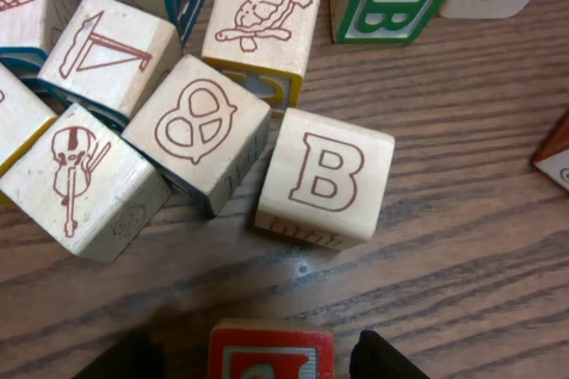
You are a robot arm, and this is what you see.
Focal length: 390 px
**Question:** Which vertical edge of the picture, left or right, is nearest to the brown drawing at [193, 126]? Return JSON.
**Answer:** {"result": "left"}

**Question:** If a hand at the photo's centre retreats from the brown drawing, does it go right or left? Return JSON.
**Answer:** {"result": "right"}

